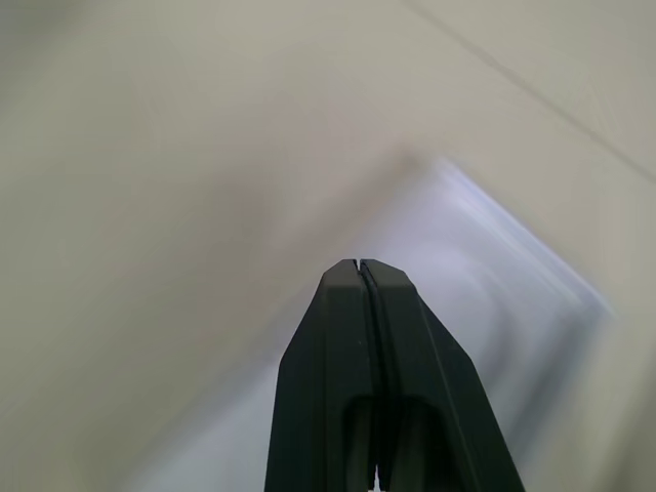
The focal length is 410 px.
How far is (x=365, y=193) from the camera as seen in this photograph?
0.583 feet

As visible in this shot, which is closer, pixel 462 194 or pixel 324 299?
pixel 324 299

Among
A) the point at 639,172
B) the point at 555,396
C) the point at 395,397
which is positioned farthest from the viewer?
the point at 639,172

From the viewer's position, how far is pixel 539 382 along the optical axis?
6.22 inches

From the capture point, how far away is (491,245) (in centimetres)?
18.0

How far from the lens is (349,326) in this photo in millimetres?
67

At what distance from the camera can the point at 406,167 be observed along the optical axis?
187 millimetres

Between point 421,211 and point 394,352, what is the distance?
0.412ft

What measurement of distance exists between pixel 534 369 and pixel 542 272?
0.045 m

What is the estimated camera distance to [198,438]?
0.126m

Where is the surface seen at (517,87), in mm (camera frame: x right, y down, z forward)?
(109, -89, 225)

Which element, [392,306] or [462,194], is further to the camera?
[462,194]

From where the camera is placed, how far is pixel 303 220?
16.7 cm

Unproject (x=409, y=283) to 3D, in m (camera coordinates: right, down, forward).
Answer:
(0.017, 0.007, 0.078)

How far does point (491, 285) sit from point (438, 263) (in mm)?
25

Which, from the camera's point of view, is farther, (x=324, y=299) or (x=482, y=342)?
(x=482, y=342)

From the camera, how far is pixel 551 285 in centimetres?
17.8

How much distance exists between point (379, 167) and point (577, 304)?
0.348 feet

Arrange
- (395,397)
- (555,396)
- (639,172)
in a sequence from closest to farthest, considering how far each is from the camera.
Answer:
(395,397) < (555,396) < (639,172)

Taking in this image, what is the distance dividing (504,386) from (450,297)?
39 mm

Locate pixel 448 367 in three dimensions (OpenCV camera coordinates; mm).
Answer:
(20, 19, 63)

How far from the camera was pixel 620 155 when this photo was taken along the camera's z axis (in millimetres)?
221

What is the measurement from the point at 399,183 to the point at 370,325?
0.123 meters
